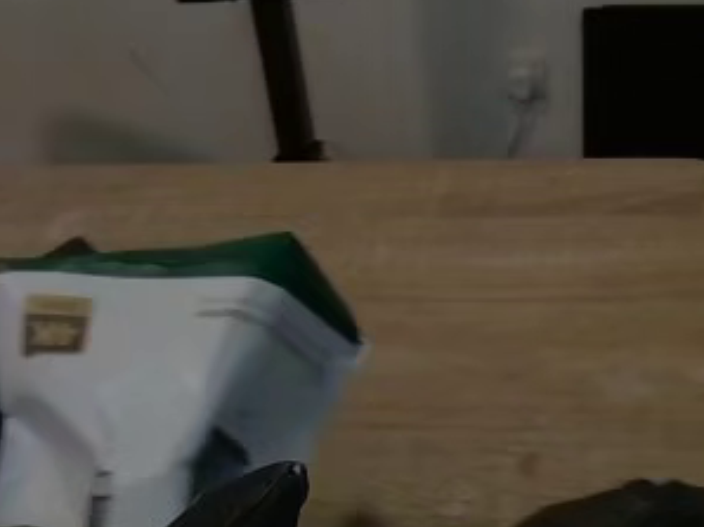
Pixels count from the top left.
Guess how far the spot at (648, 336) is from the lens. I need it in millimeters. -> roughly 380mm
Find which of the spot at (166, 438) and the spot at (435, 504) lies farther from the camera. -> the spot at (435, 504)
Compute the depth of the spot at (471, 306) in camera coordinates. I need it in millimeters. -> roughly 429mm
Of the two, the spot at (279, 445) and the spot at (426, 254), which is closest to the camera? -> the spot at (279, 445)
I want to know how far the spot at (211, 417) is from the camera. I need it in millimeters. -> roughly 222mm
Estimate, in the real 3D scene, the distance from the spot at (435, 504) to the spot at (166, 438). I need it in millimeters. -> roughly 135mm
